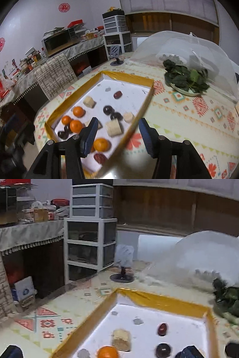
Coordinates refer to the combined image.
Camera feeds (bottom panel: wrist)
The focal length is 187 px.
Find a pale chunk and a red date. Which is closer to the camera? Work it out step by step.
Pale chunk: pixel (121, 339), depth ≈ 29.9 cm
Red date: pixel (162, 328), depth ≈ 34.9 cm
Depths: 29.9 < 34.9
Answer: pale chunk
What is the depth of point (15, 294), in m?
1.400
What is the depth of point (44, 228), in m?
1.452
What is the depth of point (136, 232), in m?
1.629
